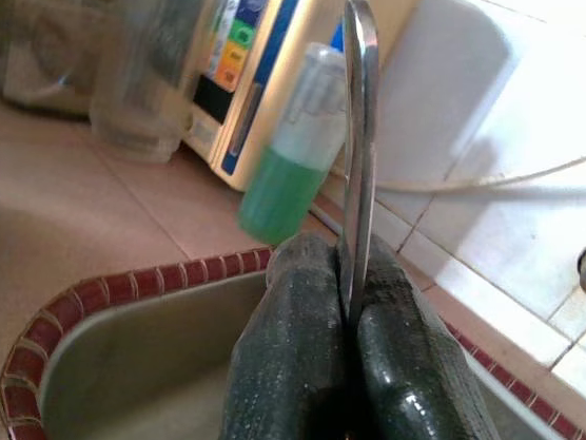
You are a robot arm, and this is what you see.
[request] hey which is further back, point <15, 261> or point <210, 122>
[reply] Point <210, 122> is further.
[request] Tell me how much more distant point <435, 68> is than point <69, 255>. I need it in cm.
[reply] Point <435, 68> sits 19.0 cm further back.
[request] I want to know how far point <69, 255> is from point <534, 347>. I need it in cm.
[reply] It's about 40.8 cm.
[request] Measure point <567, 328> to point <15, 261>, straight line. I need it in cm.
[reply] Just about 44.1 cm.
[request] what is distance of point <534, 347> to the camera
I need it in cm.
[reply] Depth: 40.5 cm.
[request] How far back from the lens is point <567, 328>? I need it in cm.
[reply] I'd estimate 38.8 cm.
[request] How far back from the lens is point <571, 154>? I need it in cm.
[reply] The camera is 37.8 cm from point <571, 154>.
